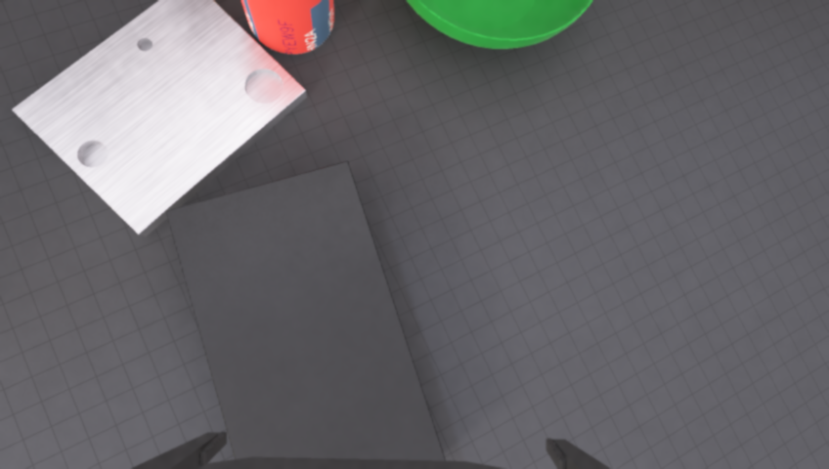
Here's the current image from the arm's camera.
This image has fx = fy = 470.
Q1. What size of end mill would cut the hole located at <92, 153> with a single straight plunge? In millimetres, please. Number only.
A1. 20

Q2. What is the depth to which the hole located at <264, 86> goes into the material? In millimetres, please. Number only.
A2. 6

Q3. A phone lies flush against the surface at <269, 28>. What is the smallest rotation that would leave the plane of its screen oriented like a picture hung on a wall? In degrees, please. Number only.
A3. 0

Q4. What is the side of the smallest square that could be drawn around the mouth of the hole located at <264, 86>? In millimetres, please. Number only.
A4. 28

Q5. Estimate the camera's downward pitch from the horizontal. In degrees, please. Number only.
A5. 78

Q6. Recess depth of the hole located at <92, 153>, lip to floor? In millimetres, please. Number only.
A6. 8

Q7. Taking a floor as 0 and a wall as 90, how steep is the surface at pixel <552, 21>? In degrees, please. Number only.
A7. 42

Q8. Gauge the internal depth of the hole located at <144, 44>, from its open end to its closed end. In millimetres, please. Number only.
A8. 6

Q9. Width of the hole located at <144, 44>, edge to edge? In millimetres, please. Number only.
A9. 11

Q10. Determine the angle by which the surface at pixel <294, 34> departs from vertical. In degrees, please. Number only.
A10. 0

